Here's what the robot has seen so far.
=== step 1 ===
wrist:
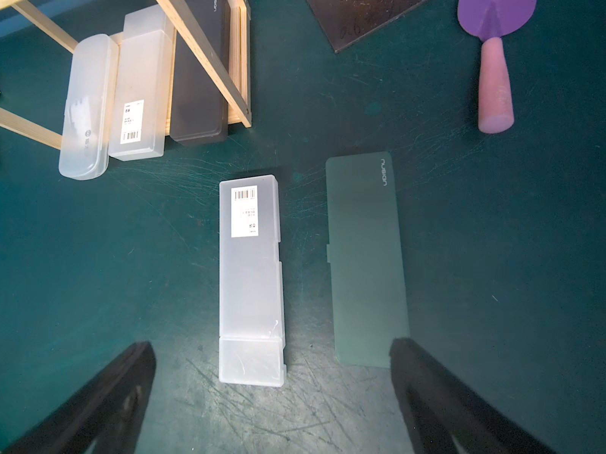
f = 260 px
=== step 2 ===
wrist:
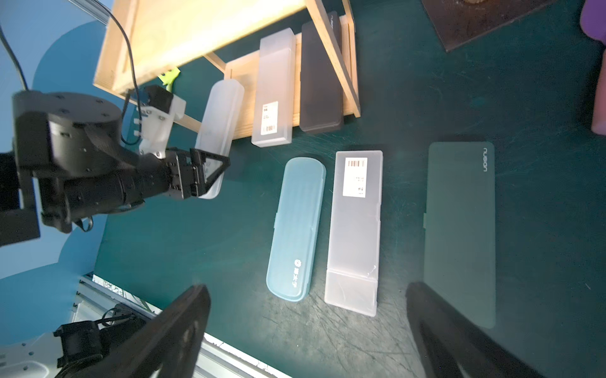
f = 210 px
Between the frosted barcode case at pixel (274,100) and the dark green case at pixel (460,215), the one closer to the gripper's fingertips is the dark green case.
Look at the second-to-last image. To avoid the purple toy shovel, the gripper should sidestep left.
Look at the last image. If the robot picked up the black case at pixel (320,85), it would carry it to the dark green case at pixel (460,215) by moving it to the right in the frame.
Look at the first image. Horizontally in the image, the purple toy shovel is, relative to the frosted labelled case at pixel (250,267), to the right.
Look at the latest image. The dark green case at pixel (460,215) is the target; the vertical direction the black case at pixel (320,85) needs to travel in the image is down.
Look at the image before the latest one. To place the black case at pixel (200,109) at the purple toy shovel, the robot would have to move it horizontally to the right in the image.
